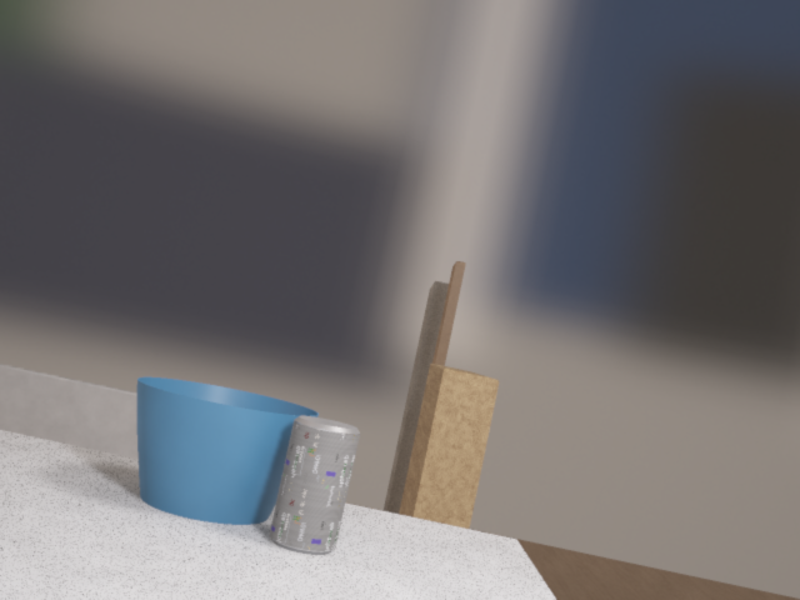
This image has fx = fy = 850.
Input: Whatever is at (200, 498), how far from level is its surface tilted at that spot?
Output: About 75 degrees
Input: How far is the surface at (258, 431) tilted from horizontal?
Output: About 78 degrees
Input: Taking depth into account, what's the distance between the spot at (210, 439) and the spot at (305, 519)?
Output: About 12 cm
